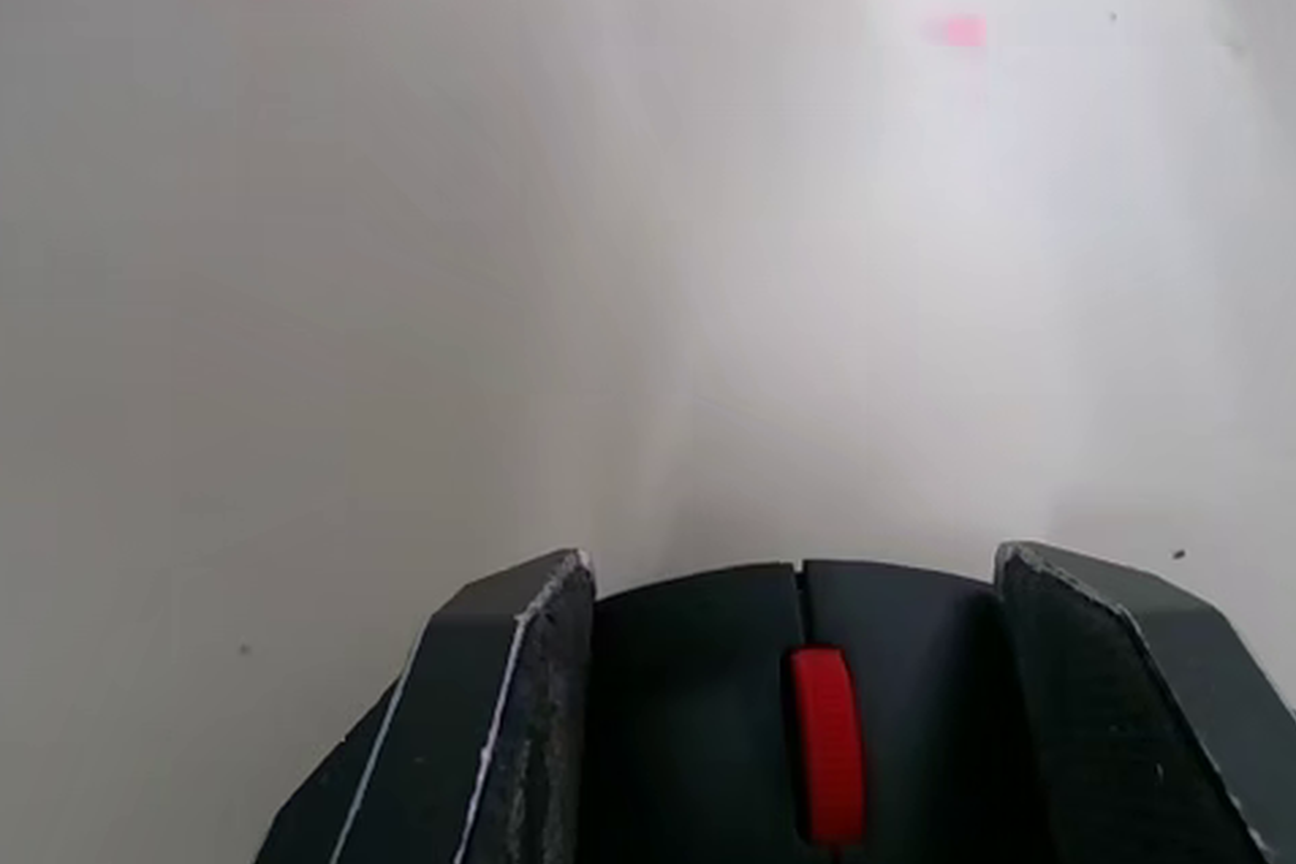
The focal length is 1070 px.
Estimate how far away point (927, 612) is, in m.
0.09
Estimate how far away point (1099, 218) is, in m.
0.12
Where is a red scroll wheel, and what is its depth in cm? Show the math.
Pixel: (827, 740)
Edges: (819, 646), (841, 846)
Size in the image = √((841 - 819)² + (846 - 646)²) = 201 px
Actual size ≈ 1.6 cm
Depth = focal length · actual size / size in the image = 1070 · 1.6 / 201 = 8.5 cm
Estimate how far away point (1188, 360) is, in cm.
11.8
